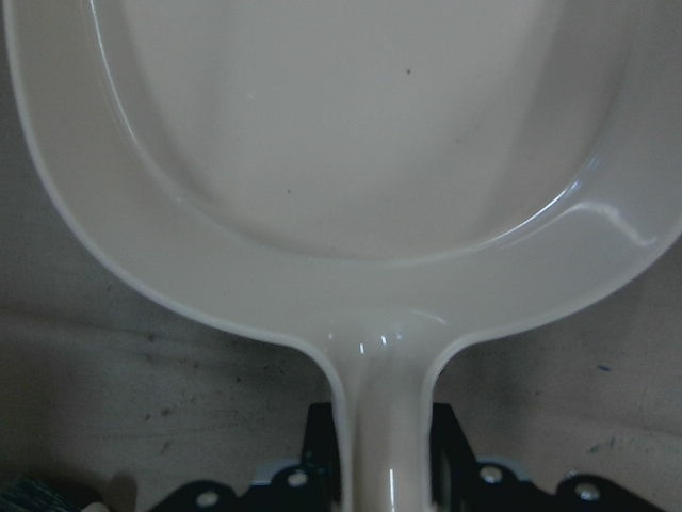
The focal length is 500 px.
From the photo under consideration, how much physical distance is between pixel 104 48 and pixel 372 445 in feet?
0.584

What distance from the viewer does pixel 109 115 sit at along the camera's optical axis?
19.2cm

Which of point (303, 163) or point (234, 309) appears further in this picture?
point (303, 163)

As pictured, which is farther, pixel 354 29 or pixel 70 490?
pixel 70 490

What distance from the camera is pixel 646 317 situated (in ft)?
0.790

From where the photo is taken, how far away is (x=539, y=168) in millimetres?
200

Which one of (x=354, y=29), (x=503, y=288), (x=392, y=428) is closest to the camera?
(x=392, y=428)

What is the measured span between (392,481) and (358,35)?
161 millimetres

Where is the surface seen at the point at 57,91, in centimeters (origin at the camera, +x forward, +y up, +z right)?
(16.6, 5.5, -9.6)

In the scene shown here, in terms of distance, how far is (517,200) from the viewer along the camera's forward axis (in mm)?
202

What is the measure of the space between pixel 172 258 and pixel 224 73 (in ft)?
0.264

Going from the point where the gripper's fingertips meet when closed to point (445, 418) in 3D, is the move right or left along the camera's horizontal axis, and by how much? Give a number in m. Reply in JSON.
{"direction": "right", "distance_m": 0.018}

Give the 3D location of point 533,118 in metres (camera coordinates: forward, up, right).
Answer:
(0.198, 0.055, 0.076)

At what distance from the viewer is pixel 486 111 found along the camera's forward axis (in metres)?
0.198

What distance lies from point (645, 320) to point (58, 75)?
0.272 m

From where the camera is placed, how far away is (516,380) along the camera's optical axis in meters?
0.248

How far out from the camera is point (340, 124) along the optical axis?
0.661 feet

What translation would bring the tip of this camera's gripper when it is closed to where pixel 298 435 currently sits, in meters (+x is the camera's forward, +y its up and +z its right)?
(0.095, -0.035, -0.035)

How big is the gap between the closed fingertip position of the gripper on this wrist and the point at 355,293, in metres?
0.049

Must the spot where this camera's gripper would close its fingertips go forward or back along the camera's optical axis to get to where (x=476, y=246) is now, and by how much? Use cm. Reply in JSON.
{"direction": "forward", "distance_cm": 4.2}

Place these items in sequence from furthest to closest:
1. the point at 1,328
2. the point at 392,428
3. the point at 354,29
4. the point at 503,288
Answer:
1. the point at 1,328
2. the point at 354,29
3. the point at 503,288
4. the point at 392,428

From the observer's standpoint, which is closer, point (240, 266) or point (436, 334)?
point (436, 334)

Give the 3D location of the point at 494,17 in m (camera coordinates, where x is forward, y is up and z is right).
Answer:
(0.193, 0.093, 0.059)

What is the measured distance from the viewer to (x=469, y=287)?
176mm

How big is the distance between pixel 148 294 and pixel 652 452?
25.7 cm

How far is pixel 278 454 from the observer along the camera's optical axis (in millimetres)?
258

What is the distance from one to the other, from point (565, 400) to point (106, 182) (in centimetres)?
23.1
